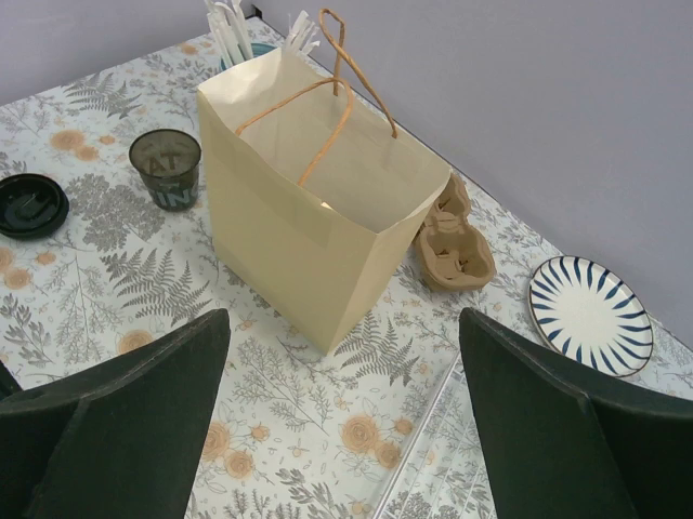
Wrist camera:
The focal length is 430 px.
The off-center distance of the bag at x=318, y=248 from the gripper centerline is 2.4 cm to the left.
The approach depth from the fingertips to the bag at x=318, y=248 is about 17.1 cm.
